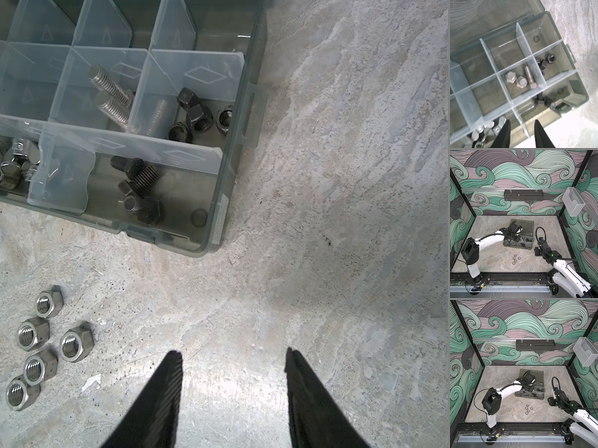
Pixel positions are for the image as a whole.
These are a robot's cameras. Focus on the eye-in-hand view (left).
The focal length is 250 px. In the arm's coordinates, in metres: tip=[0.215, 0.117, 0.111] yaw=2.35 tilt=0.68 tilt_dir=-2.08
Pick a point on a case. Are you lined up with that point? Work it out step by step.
Case: at (221, 210)
Going straight down, the gripper lands at: (258, 315)
Error right in the picture: about -0.020 m
Error up in the picture: about 0.073 m
Picture right, in the arm's axes = (cos(yaw), sin(yaw)) = (cos(2.35), sin(2.35)) = (-0.703, 0.711)
Picture up, in the arm's axes = (-sin(yaw), cos(yaw)) = (-0.711, -0.703)
Move = error right * picture right + error up * picture up = -0.020 * (-0.703, 0.711) + 0.073 * (-0.711, -0.703) = (-0.038, -0.066) m
Goal = tip + move = (0.215, 0.117) + (-0.038, -0.066) = (0.177, 0.051) m
Length of the move = sqrt((-0.038)^2 + (-0.066)^2) = 0.076 m
Lined up (within 0.02 m)? 0.076 >= 0.02, so no
